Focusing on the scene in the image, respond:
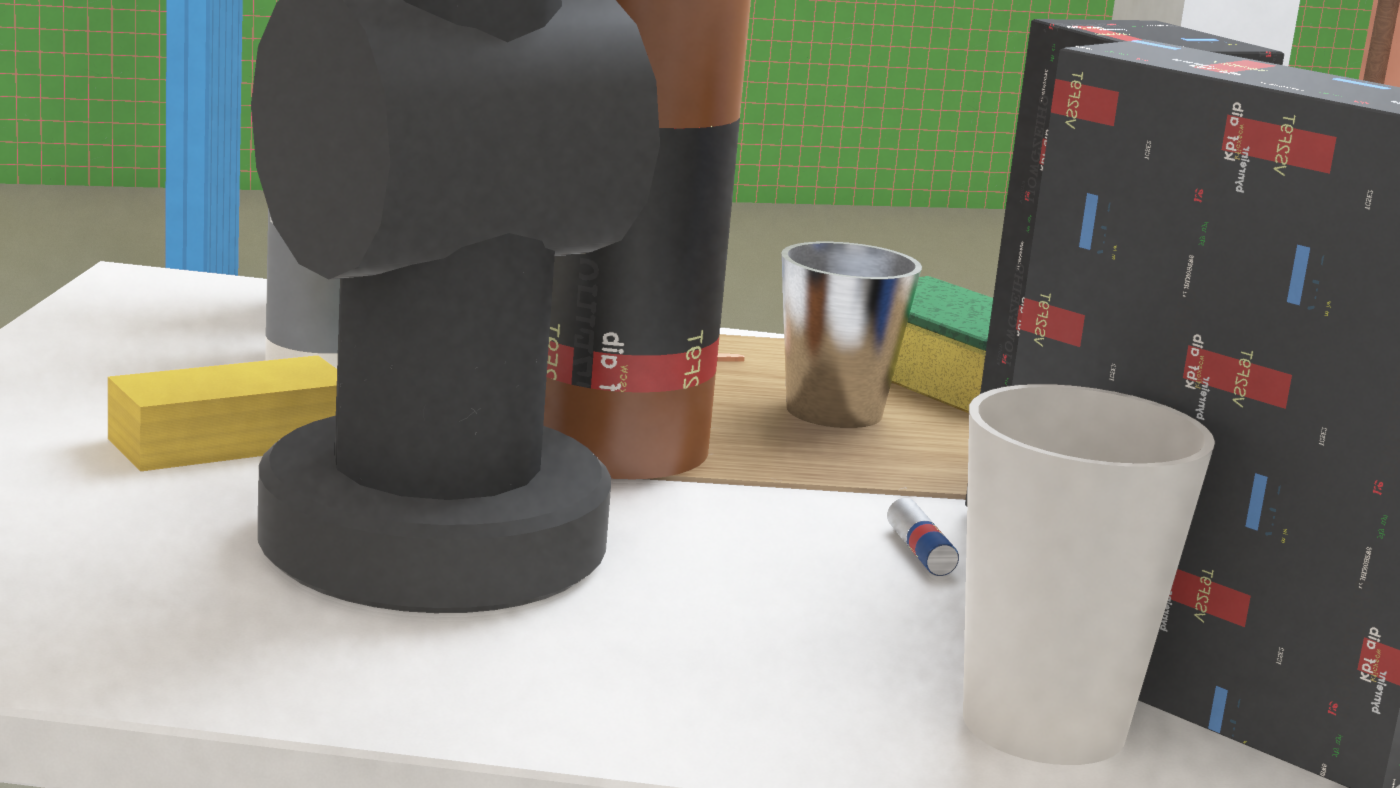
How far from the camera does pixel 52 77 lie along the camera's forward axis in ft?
13.862

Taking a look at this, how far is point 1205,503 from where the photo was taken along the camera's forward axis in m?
0.694

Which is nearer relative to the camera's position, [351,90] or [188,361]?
[351,90]

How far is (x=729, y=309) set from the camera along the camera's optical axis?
151.10 inches

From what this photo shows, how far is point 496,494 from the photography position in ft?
2.515

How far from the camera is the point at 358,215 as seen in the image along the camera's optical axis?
703 millimetres

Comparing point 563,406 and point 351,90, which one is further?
point 563,406

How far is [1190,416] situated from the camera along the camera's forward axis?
2.270ft

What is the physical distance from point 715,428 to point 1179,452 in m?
0.316

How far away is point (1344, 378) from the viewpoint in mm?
652

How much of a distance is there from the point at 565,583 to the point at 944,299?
0.365 meters

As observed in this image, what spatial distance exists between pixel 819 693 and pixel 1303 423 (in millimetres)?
188

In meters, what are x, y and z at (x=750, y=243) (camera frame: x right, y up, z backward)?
(0.108, 0.321, -4.340)

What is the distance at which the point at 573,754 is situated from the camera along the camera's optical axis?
0.654m

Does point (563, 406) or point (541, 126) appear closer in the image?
point (541, 126)

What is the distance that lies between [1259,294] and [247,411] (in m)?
0.430

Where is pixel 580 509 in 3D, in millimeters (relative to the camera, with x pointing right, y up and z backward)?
(-45, -43, -766)
